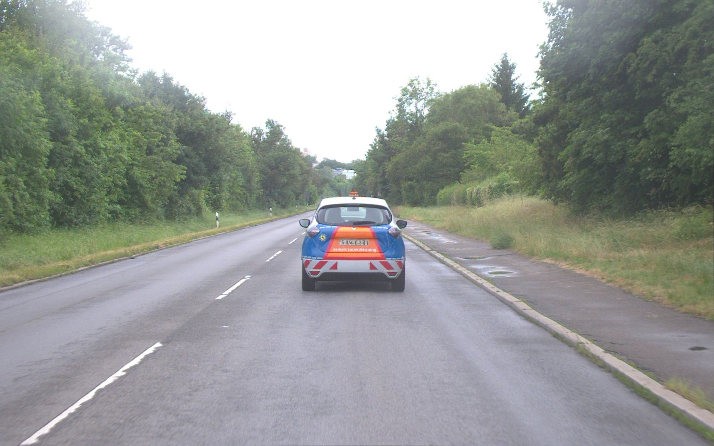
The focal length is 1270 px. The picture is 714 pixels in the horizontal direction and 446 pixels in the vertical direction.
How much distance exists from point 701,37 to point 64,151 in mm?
26557

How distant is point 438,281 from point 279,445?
1570 cm

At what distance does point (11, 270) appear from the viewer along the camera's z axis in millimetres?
28576

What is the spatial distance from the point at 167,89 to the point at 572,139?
36746 mm

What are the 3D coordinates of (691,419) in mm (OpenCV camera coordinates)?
(2329, 1385, 8821)

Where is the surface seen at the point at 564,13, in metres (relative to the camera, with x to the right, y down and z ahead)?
(6.04, -5.87, 36.67)

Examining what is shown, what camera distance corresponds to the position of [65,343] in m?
13.8

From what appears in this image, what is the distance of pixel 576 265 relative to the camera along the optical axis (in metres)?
25.4

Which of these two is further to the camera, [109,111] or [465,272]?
[109,111]

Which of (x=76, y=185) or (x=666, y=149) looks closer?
(x=666, y=149)

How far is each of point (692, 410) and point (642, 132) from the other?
26.4m

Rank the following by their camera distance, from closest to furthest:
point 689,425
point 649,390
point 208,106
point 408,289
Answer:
point 689,425, point 649,390, point 408,289, point 208,106

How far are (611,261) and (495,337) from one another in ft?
38.1

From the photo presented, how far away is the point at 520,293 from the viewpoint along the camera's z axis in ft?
64.4

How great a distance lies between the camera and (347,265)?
19582 millimetres

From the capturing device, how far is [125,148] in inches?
2083

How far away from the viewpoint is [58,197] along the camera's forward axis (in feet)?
153

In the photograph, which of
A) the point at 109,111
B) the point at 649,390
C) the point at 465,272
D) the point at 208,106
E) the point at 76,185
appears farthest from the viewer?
the point at 208,106

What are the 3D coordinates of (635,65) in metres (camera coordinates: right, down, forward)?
(7.18, -3.90, 32.58)

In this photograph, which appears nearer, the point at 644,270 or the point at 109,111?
the point at 644,270

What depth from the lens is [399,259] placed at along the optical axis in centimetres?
1980

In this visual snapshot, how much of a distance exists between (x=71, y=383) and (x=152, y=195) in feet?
167

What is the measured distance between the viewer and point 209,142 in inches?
2957
